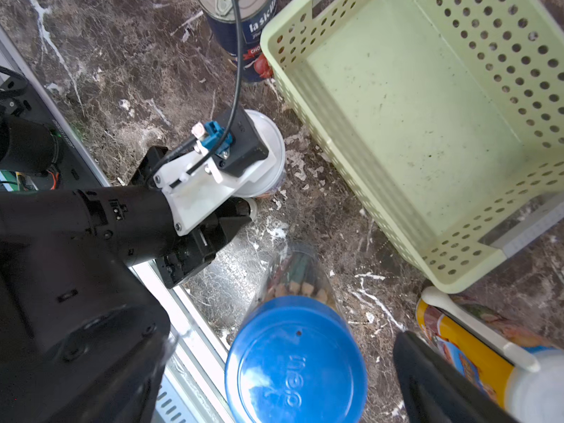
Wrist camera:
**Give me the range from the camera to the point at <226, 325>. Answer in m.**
0.322m

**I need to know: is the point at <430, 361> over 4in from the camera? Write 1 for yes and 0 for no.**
0

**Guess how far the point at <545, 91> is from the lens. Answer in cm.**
24.3cm

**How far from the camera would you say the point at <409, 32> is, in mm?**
296mm

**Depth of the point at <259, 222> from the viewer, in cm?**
31.5cm

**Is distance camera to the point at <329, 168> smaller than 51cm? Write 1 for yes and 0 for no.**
1

